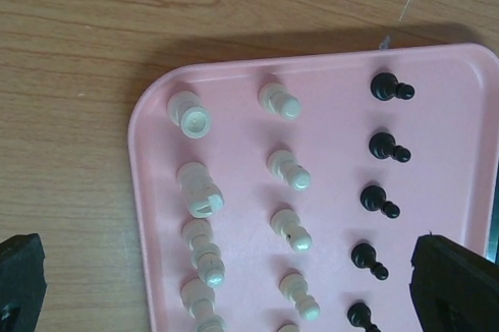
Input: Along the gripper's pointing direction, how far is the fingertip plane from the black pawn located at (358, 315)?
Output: Around 105 mm.
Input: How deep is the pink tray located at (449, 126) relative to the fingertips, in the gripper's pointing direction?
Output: Around 147 mm.
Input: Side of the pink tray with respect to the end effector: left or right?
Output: Right.
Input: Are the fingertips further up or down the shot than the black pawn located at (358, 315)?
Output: Up.
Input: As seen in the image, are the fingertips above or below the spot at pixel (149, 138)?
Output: Below.
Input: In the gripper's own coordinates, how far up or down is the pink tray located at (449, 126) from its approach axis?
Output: Down 37 mm.
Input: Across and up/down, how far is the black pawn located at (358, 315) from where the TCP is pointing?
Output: Right 85 mm; down 152 mm.
